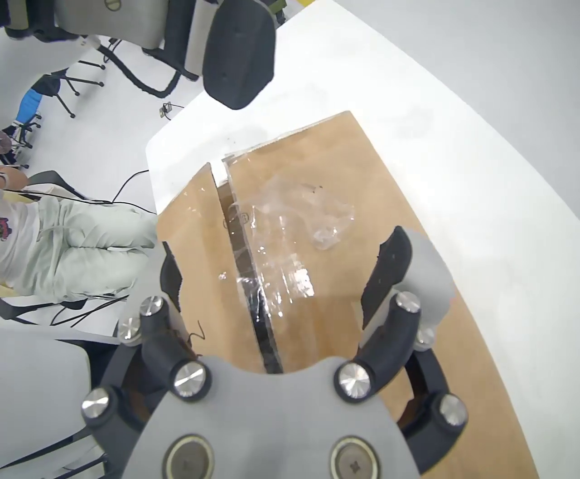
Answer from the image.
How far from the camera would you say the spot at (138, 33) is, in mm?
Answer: About 116 mm.
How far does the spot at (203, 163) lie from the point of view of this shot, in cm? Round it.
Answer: About 48 cm.
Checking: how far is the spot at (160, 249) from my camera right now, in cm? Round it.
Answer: About 10 cm.
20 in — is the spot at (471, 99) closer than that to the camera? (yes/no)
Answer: No.
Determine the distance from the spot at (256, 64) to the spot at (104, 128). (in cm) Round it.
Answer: About 260 cm.
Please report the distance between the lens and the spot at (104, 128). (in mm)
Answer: About 1934 mm.
